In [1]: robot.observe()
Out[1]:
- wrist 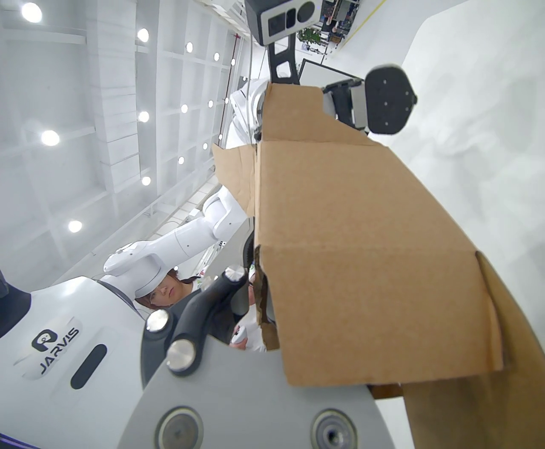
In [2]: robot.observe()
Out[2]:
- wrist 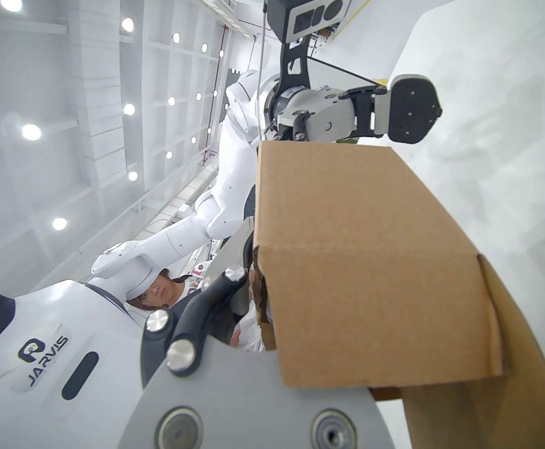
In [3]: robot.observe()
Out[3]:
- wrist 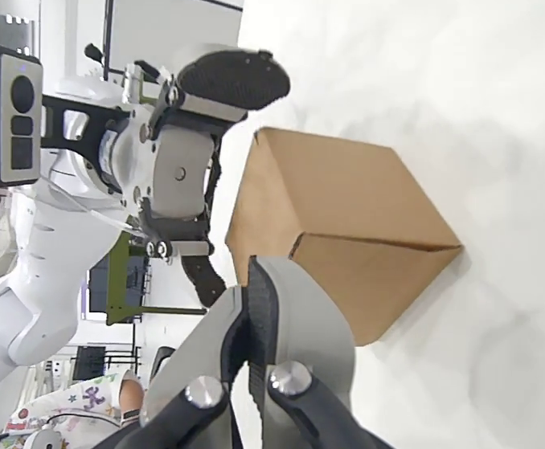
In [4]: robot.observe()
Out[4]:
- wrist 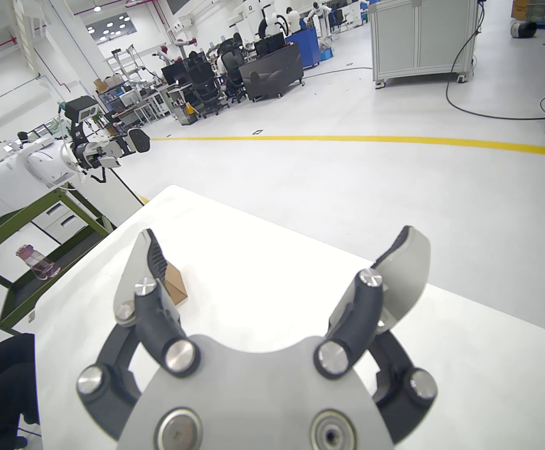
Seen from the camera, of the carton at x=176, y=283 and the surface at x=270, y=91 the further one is the surface at x=270, y=91.
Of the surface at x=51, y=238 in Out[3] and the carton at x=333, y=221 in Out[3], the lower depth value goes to the carton at x=333, y=221 in Out[3].
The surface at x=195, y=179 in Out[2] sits 6.41 m from the camera.
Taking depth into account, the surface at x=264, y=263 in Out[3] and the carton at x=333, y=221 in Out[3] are 0.06 m apart.
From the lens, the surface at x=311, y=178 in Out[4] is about 1.59 m away.
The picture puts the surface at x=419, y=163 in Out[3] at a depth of 0.21 m.
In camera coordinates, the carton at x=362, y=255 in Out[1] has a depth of 0.07 m.
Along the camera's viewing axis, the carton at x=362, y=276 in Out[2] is 0.06 m out.
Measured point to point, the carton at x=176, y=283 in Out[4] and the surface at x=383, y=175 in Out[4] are 1.42 m apart.
